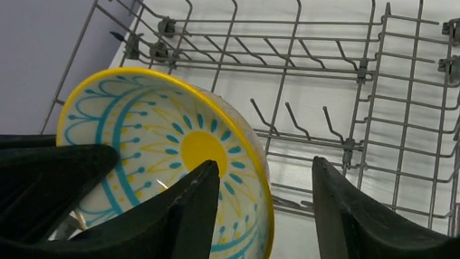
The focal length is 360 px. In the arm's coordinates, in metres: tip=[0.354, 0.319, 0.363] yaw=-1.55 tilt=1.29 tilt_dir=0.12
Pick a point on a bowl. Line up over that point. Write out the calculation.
Bowl: at (167, 144)
Where the gripper would land: (361, 231)
Error right in the image ≈ -0.068 m
Error up in the image ≈ 0.025 m
Image right, in the arm's axes = (cos(yaw), sin(yaw)) = (cos(-1.55), sin(-1.55)) = (0.021, -1.000)
Image up, in the arm's axes = (-sin(yaw), cos(yaw)) = (1.000, 0.021)
Move = error right × image right + error up × image up = -0.068 × (0.021, -1.000) + 0.025 × (1.000, 0.021) = (0.024, 0.069) m
Goal = tip + move = (0.354, 0.319) + (0.024, 0.069) = (0.378, 0.388) m
Distance to move = √(0.024² + 0.069²) = 0.073 m
Lined up already (within 0.02 m)? 0.073 ≥ 0.02, so no
